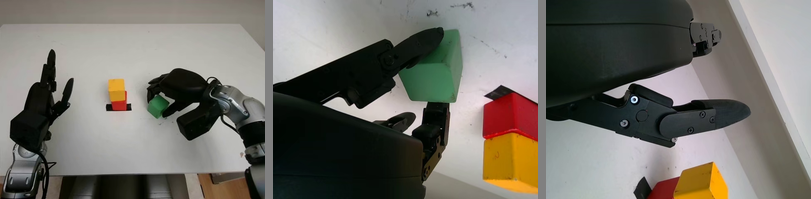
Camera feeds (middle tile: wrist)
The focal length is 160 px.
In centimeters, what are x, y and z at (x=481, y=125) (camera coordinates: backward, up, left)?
(-28.1, -4.4, -12.5)

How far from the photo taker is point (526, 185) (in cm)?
15.3

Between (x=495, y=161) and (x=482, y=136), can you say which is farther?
(x=482, y=136)

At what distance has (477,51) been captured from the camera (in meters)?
0.16

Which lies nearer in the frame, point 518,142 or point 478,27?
point 478,27

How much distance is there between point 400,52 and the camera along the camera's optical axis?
95mm

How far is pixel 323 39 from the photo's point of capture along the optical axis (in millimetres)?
209

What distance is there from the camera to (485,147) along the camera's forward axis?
0.669ft

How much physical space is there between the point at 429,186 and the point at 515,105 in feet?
2.38

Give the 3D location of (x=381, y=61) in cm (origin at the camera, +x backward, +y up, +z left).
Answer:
(-8.8, 2.0, 1.5)

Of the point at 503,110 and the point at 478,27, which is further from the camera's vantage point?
the point at 503,110

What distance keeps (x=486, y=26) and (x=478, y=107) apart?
0.427ft

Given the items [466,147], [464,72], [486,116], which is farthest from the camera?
[466,147]

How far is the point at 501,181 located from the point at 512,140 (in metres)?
0.04

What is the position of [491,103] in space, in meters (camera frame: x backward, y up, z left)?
(-0.217, -0.005, -0.110)

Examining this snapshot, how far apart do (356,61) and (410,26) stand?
0.10 metres

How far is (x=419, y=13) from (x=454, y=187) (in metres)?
0.85

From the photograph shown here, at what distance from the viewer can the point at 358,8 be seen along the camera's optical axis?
6.19 inches

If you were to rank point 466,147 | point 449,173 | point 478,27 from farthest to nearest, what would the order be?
point 449,173, point 466,147, point 478,27

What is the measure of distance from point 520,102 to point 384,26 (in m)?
0.17

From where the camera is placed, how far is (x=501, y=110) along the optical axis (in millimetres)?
196

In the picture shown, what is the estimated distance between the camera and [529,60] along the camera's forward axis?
15.2cm

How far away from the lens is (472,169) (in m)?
0.55
